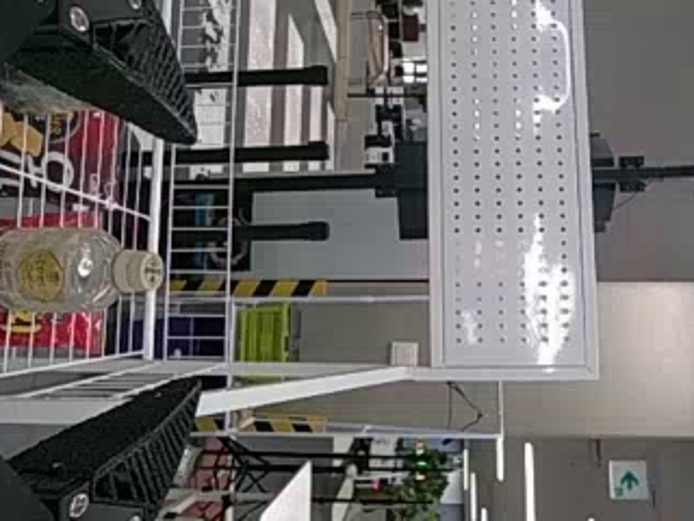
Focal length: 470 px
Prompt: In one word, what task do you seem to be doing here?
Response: Grasping

Prompt: What is the direct line distance between the cream cap at [137, 270] and the round yellowish label at [42, 274]? No need to be exact.
Response: around 2 inches

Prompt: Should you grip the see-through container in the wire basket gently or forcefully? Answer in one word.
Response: Gently

Prompt: Which is closer to where the photo was taken from, the spot at [410, 159] or the spot at [573, 137]?
Response: the spot at [573, 137]

Prompt: Depth of the round yellowish label at [42, 274] from the viewer? No need to be exact.
Response: around 13 inches

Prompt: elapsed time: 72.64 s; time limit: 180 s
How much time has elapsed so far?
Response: 72.64 seconds

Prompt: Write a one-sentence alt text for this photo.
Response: A view between two black gripper fingers shows a clear bottle in a white wire basket, with a white perforated panel beyond it.

